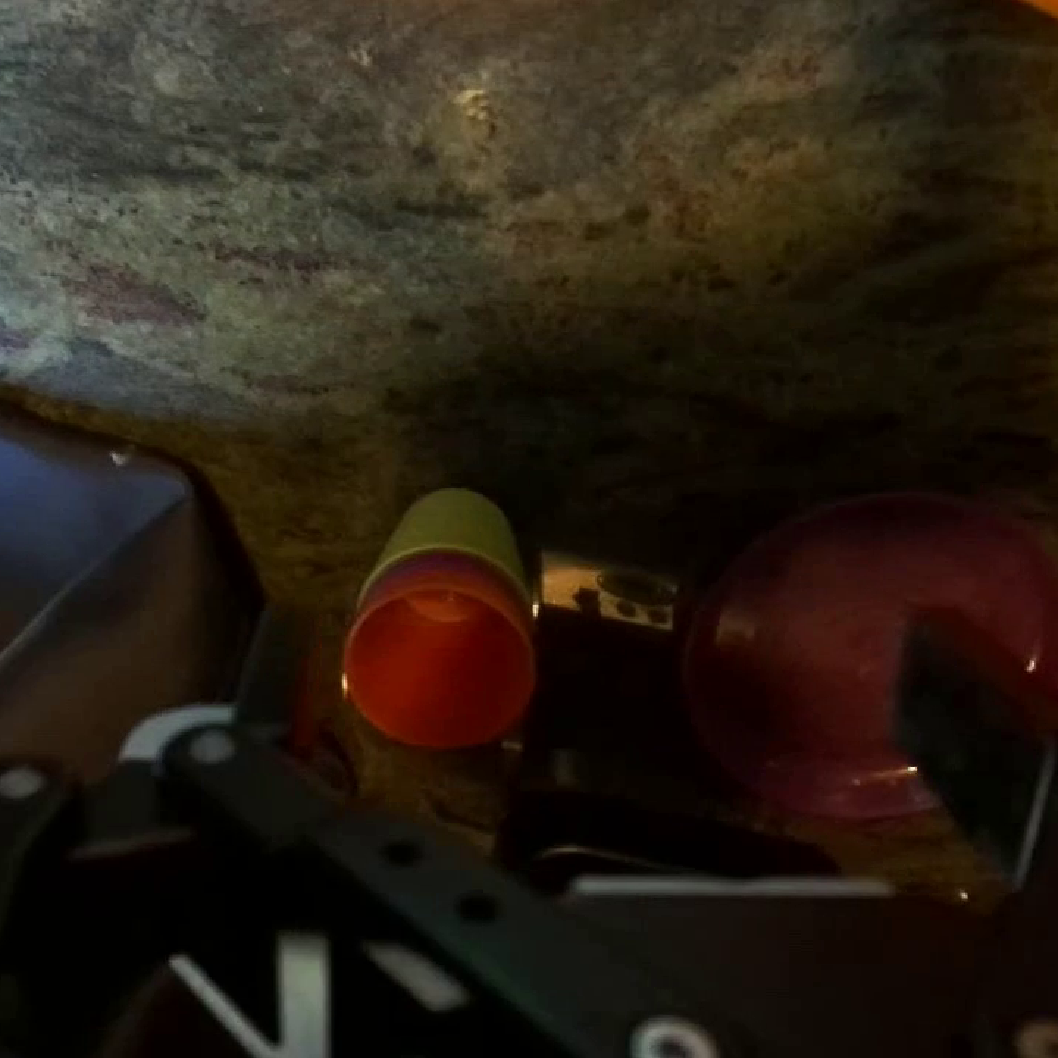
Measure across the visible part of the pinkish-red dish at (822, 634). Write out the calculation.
True span ≈ 18.7 cm
Edge pixels: (723, 770), (1028, 526)
Span in the image = √((1028 - 723)² + (770 - 526)²) = 391 px
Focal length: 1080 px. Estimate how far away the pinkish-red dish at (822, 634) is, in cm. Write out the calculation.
Depth = focal length × true span / span in the image = 1080 × 18.7 / 391 = 51.7 cm
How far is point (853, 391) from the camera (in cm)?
48.7
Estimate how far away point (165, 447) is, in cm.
53.7
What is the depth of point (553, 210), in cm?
46.9
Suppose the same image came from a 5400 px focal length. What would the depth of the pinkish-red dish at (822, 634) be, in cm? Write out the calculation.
Depth = focal length × true span / span in the image = 5400 × 18.7 / 391 = 258.3 cm
